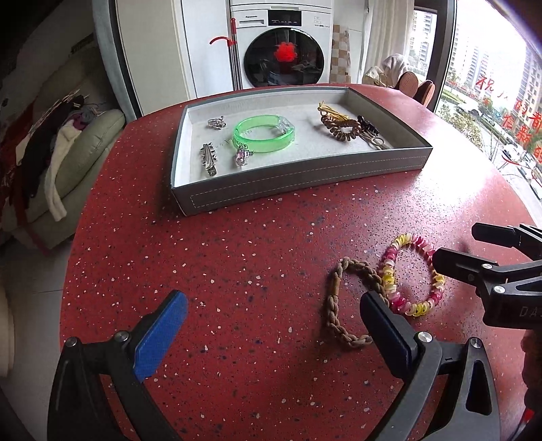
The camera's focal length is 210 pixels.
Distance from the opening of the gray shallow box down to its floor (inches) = 1.3
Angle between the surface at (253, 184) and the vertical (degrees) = 4
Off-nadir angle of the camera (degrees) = 38
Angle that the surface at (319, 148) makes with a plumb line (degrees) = 89
